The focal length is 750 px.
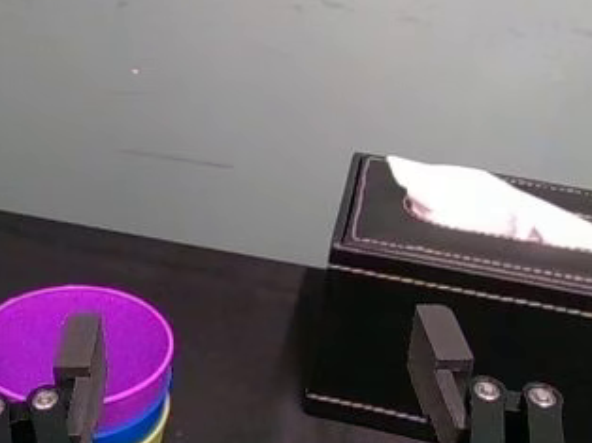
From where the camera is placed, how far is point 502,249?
35.5cm

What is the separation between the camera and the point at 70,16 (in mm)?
723

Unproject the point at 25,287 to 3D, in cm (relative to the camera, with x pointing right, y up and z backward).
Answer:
(-16.5, -4.1, -44.2)

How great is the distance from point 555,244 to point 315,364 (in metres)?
0.13

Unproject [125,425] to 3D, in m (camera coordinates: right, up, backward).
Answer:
(-0.051, -0.061, -0.222)

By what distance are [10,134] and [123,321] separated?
1.976 feet

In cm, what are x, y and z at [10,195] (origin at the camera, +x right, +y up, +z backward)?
(-32.8, 3.0, -82.5)

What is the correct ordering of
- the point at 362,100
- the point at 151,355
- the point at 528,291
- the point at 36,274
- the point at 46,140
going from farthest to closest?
the point at 46,140, the point at 362,100, the point at 36,274, the point at 528,291, the point at 151,355

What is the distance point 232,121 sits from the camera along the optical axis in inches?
29.35

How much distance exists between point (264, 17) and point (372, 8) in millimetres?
100

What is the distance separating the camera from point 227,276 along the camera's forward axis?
0.48 m

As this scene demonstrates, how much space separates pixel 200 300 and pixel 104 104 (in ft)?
1.23

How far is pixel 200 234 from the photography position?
80.6cm

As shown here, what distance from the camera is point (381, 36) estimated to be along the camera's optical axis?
0.69 m

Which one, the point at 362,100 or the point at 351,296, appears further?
the point at 362,100

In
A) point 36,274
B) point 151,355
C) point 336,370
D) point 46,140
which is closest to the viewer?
point 151,355

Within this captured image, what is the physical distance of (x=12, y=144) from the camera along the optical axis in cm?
79.6

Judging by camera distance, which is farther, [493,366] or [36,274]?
[36,274]

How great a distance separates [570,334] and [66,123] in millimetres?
589

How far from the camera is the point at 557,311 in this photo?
1.093 feet

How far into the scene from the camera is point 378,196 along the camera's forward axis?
390 millimetres

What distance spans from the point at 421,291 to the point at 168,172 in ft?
1.60
